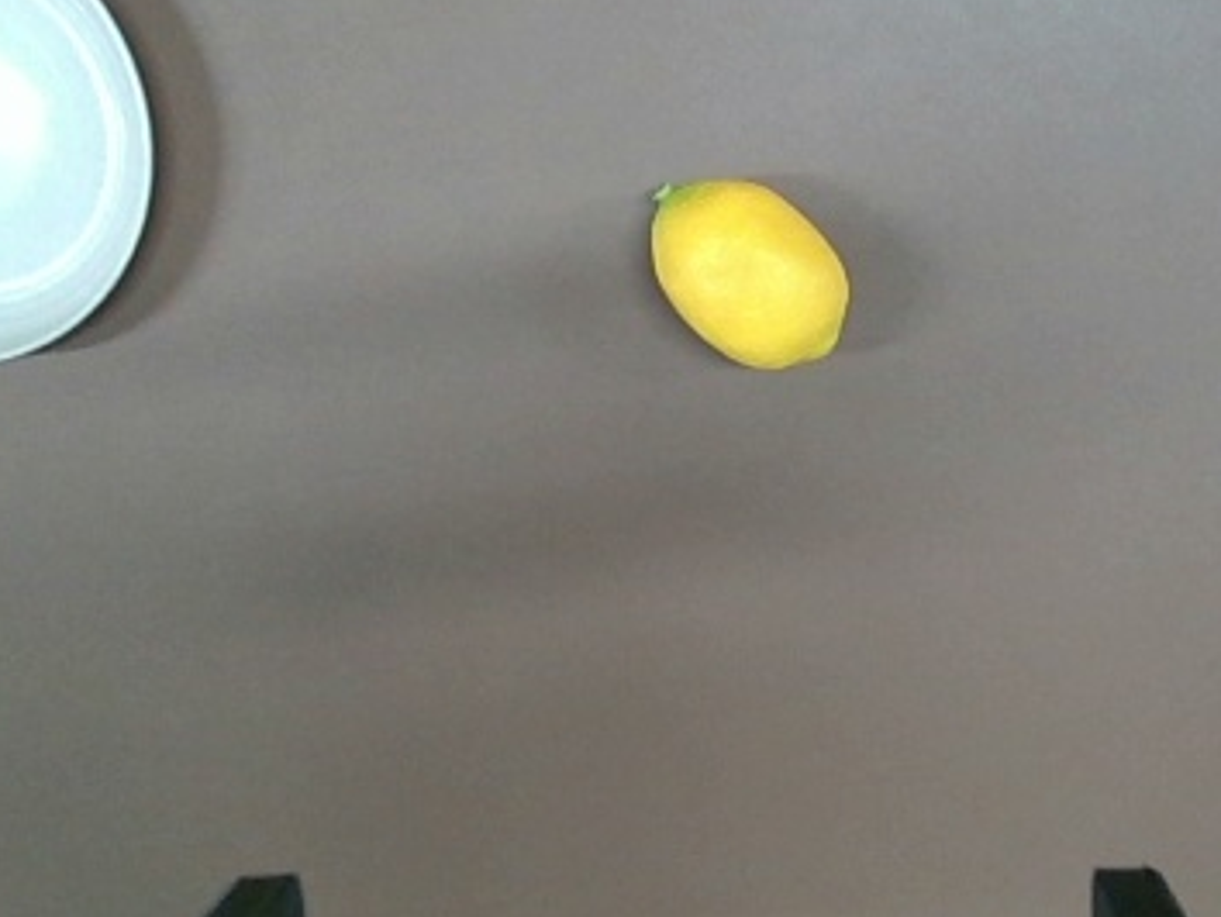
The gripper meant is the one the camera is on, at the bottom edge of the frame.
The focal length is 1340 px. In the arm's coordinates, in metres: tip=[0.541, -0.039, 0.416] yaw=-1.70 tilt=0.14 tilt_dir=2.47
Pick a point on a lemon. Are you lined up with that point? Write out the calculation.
Lemon: pixel (750, 270)
Spot straight below the gripper: (822, 337)
Error right in the image ≈ -0.027 m
Error up in the image ≈ 0.028 m
Image right, in the arm's axes = (cos(yaw), sin(yaw)) = (cos(-1.70), sin(-1.70)) = (-0.129, -0.992)
Image up, in the arm's axes = (-sin(yaw), cos(yaw)) = (0.992, -0.129)
Move = error right × image right + error up × image up = -0.027 × (-0.129, -0.992) + 0.028 × (0.992, -0.129) = (0.031, 0.023) m
New position = tip + move = (0.541, -0.039) + (0.031, 0.023) = (0.572, -0.016) m
Distance to move = √(0.031² + 0.023²) = 0.039 m
Lined up (within 0.02 m)? 0.039 ≥ 0.02, so no
